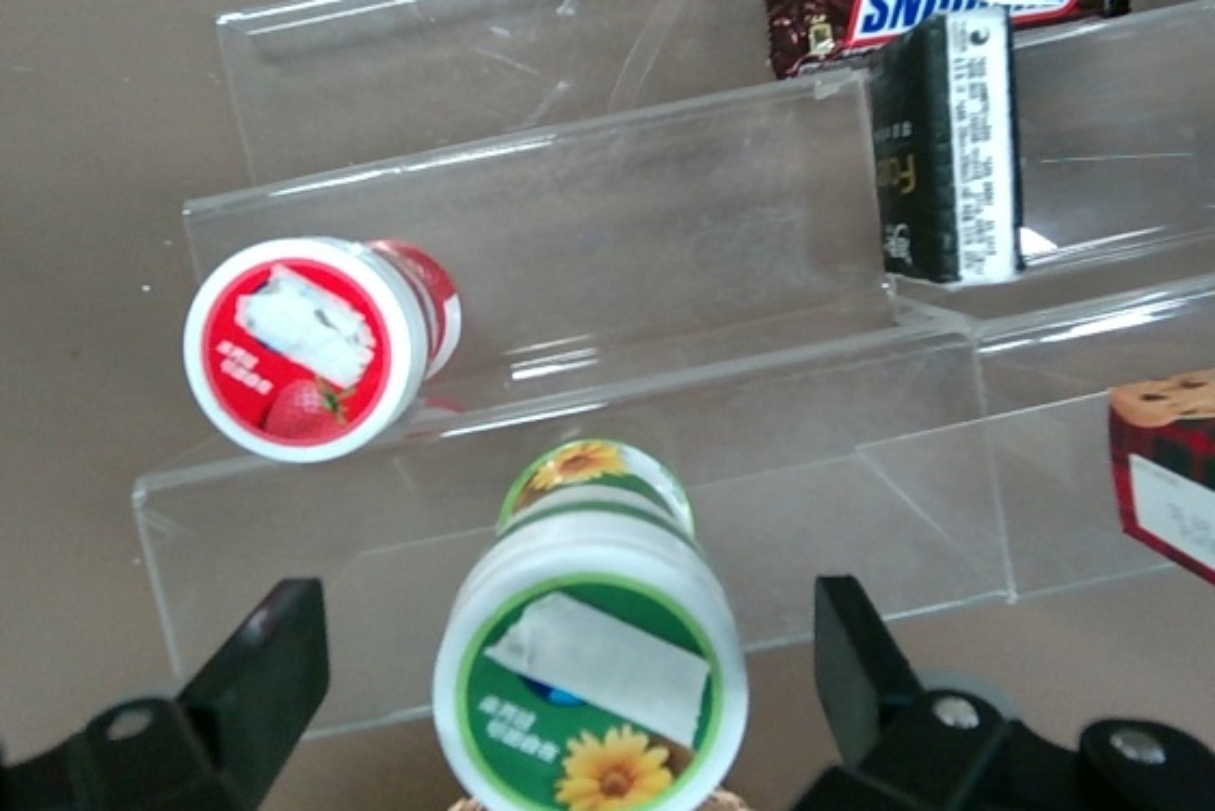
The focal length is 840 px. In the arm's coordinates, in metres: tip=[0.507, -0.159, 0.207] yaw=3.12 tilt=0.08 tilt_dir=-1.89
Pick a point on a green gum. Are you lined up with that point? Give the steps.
Green gum: at (586, 671)
Spot straight below the gripper: (574, 588)
Error right in the image ≈ 0.003 m
Error up in the image ≈ -0.008 m
Image right, in the arm's axes = (cos(yaw), sin(yaw)) = (cos(3.12), sin(3.12)) = (-1.000, 0.022)
Image up, in the arm's axes = (-sin(yaw), cos(yaw)) = (-0.022, -1.000)
Move = error right × image right + error up × image up = 0.003 × (-1.000, 0.022) + (-0.008) × (-0.022, -1.000) = (-0.003, 0.008) m
Target = tip + move = (0.507, -0.159) + (-0.003, 0.008) = (0.504, -0.151) m
Distance to move = √((-0.003)² + 0.008²) = 0.009 m
Lined up (within 0.02 m)? 0.009 < 0.02, so yes
